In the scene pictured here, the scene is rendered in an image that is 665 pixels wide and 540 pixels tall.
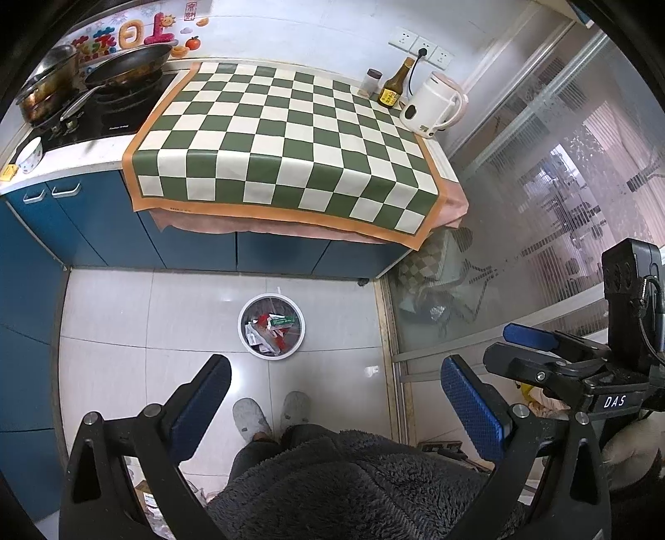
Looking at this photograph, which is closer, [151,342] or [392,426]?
[151,342]

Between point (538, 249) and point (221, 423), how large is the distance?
4.528 feet

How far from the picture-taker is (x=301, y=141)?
578 mm

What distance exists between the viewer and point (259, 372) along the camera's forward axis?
1.07 m

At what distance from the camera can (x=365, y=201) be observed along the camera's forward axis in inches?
26.84

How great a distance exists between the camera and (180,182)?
50.9cm

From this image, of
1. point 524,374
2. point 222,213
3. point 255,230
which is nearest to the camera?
point 524,374

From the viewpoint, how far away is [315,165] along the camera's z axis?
562 millimetres

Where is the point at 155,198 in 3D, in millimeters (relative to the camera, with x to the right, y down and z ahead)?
(-479, -222, 533)

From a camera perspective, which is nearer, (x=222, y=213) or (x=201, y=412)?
(x=201, y=412)

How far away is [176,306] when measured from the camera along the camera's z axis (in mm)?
1045

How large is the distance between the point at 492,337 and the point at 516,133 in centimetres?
72.1

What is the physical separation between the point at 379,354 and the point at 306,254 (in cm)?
67.1

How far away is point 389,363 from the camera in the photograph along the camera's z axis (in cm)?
128.4

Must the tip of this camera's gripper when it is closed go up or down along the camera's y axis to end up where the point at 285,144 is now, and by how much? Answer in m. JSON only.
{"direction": "up", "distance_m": 0.371}

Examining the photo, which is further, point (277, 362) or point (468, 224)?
point (277, 362)

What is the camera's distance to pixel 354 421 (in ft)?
3.67

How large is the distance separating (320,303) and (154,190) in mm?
949

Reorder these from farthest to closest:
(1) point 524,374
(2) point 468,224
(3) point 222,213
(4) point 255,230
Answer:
(2) point 468,224, (4) point 255,230, (3) point 222,213, (1) point 524,374

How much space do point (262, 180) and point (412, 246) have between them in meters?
0.54

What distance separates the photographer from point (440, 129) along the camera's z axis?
771 mm

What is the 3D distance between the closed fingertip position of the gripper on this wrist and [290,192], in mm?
565

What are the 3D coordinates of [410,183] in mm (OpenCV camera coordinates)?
(209, -272, 657)

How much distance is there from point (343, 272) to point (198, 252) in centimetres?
66.6

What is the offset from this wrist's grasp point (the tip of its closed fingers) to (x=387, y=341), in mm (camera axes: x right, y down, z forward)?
(278, 286, 1196)

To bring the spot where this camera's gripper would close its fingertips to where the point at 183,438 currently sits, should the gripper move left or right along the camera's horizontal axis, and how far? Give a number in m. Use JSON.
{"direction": "left", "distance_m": 0.055}

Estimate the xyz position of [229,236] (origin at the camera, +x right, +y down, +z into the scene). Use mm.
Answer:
(-363, -153, 818)
